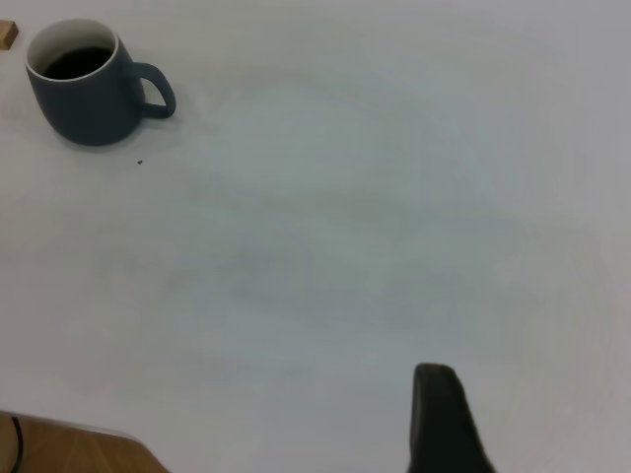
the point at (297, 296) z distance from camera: 51.4 cm
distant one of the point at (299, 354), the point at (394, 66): the point at (394, 66)
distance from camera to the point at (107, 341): 49.1 cm
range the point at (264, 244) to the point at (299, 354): 10.8 cm
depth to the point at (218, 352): 48.8 cm
